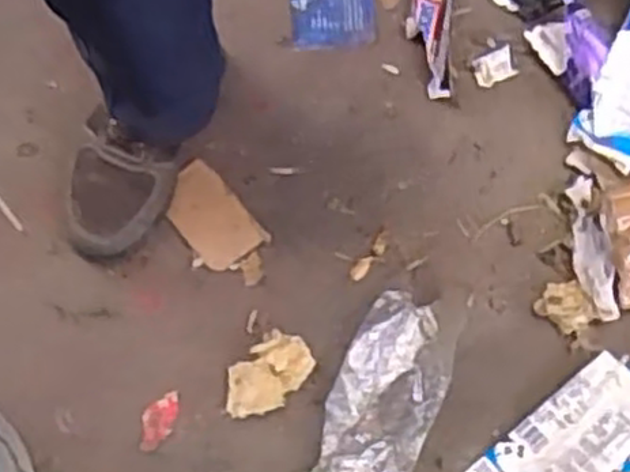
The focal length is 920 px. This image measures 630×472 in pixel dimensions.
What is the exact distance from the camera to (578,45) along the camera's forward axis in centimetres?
92.9

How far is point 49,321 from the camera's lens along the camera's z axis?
837 mm

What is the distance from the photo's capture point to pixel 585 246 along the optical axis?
33.24 inches

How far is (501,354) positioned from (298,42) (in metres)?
0.39

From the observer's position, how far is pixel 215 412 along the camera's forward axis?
805mm

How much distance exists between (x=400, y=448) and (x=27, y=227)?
0.40 m

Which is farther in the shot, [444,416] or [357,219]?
[357,219]

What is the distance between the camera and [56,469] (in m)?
0.78

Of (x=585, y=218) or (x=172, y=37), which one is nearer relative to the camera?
(x=172, y=37)

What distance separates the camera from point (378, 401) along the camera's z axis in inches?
31.38

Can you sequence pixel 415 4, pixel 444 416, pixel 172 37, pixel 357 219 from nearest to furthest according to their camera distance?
pixel 172 37, pixel 444 416, pixel 357 219, pixel 415 4

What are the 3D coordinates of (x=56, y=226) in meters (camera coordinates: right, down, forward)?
(-0.238, -0.009, 0.883)

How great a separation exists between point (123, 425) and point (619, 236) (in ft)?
1.52

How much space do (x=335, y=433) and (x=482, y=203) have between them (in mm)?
268

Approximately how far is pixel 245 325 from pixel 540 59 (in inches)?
16.30

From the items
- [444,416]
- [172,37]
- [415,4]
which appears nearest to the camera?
[172,37]

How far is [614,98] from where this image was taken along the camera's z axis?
2.938 feet

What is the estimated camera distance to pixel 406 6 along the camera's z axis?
0.98 metres

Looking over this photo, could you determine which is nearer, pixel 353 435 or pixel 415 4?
pixel 353 435

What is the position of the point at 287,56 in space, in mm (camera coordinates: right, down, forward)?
(-27, -188, 972)

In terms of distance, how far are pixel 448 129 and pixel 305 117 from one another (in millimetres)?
145

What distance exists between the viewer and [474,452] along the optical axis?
30.78 inches

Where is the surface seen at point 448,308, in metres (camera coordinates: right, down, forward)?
(0.121, 0.066, 0.828)
